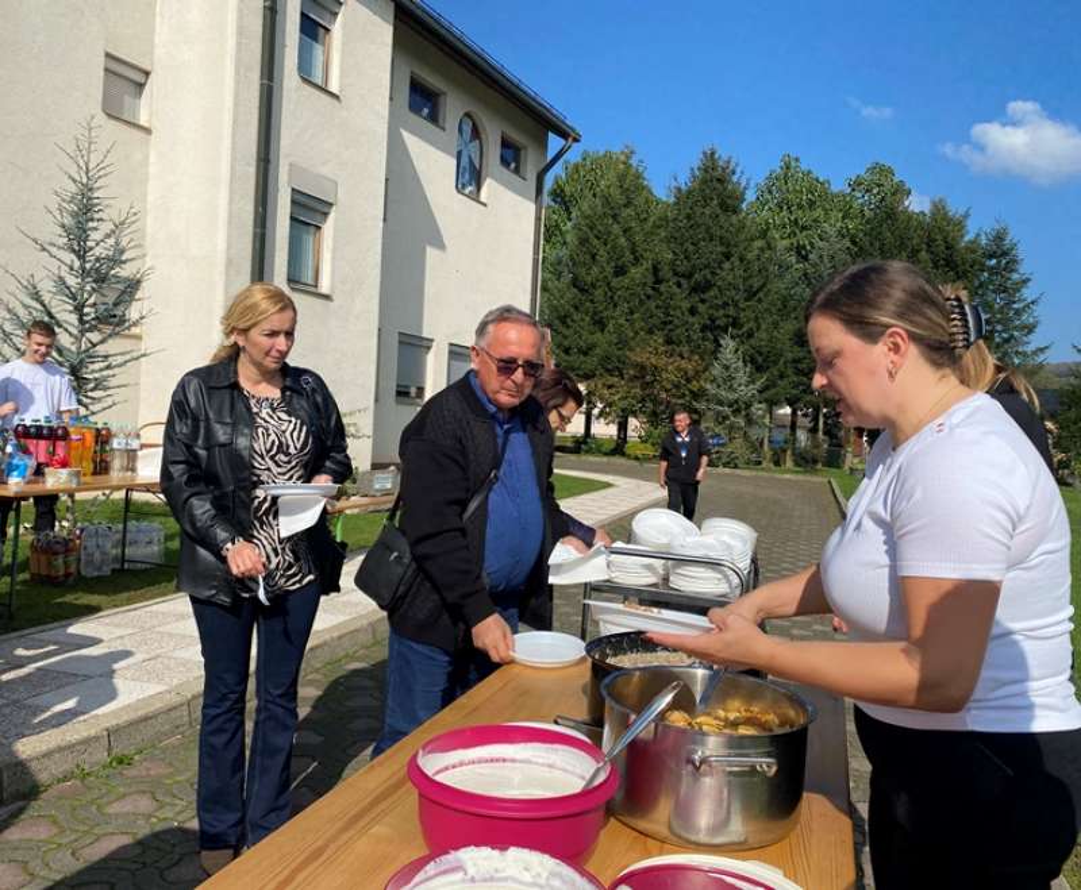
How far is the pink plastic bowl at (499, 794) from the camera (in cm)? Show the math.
Edges: (410, 783), (618, 783)
Actual size ≈ 31.0 cm
Size in the image = 618 − 410 = 208 px
Focal length ≈ 900 px
Distance from the camera = focal length × actual size / size in the image = 900 × 31.0 / 208 = 134.1 cm
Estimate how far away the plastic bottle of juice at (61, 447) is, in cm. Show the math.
Edges: (65, 420), (64, 468)
Actual size ≈ 33.4 cm
Size in the image = √((65 − 64)² + (468 − 420)²) = 48 px
Distance from the camera = focal length × actual size / size in the image = 900 × 33.4 / 48 = 626.2 cm
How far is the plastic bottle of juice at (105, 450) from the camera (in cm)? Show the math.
Edges: (105, 425), (102, 474)
Actual size ≈ 37.1 cm
Size in the image = √((105 − 102)² + (474 − 425)²) = 49 px
Distance from the camera = focal length × actual size / size in the image = 900 × 37.1 / 49 = 681.4 cm
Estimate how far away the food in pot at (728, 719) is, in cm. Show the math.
Edges: (664, 721), (787, 721)
Actual size ≈ 24.8 cm
Size in the image = 787 − 664 = 123 px
Distance from the camera = focal length × actual size / size in the image = 900 × 24.8 / 123 = 181.5 cm
